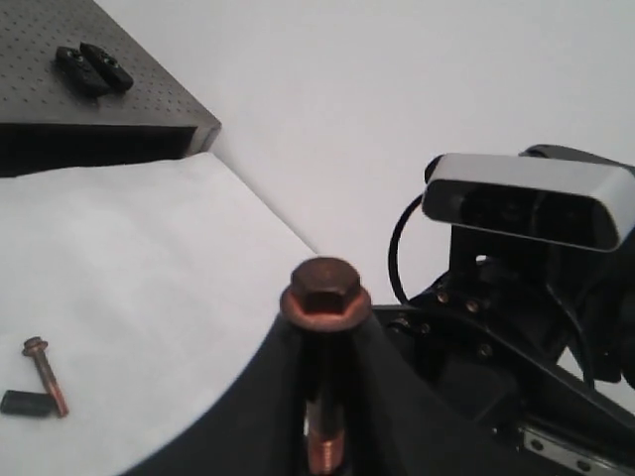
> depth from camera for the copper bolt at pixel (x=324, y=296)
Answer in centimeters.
9.5 cm
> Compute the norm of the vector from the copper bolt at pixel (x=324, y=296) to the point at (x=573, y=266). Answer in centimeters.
15.5 cm
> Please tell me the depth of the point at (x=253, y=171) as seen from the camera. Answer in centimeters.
89.2 cm
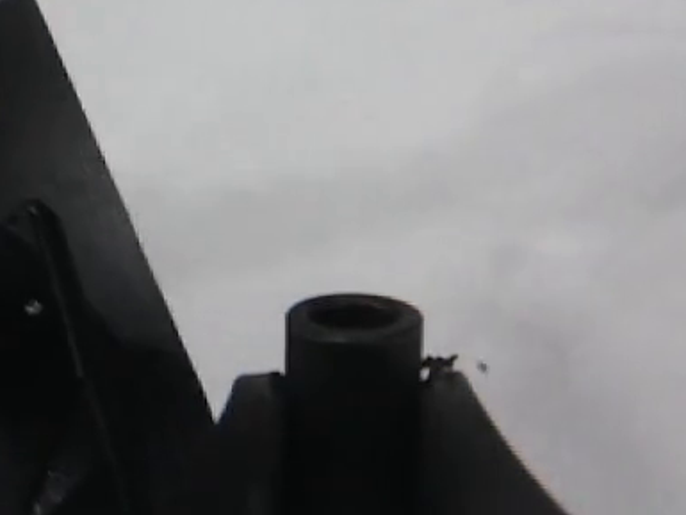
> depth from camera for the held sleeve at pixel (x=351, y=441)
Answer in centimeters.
10.7 cm
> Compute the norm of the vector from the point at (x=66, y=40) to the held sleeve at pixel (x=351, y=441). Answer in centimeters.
56.6 cm
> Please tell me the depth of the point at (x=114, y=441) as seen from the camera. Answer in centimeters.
43.6 cm
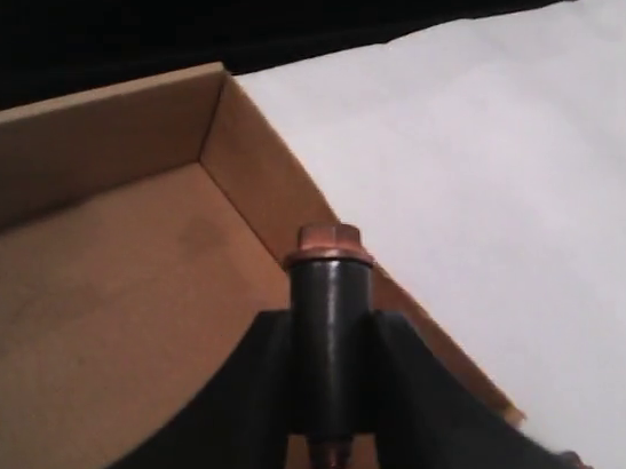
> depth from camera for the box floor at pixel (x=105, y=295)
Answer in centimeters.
21.1 cm
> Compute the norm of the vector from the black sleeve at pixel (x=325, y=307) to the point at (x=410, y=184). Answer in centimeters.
21.8 cm
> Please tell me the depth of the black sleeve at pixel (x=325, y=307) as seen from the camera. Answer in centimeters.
10.9 cm
